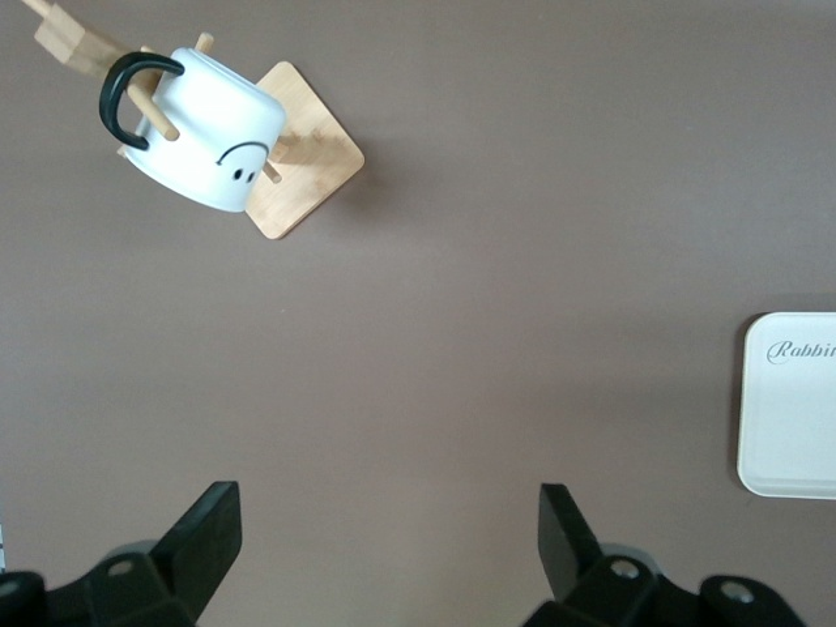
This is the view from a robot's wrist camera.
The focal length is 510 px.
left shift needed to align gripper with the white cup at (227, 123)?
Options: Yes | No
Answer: Yes
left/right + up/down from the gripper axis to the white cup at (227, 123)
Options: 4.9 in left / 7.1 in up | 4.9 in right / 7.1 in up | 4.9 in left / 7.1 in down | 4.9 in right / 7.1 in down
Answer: 4.9 in left / 7.1 in up
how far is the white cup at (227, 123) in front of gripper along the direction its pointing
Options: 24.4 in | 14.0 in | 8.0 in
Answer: 8.0 in
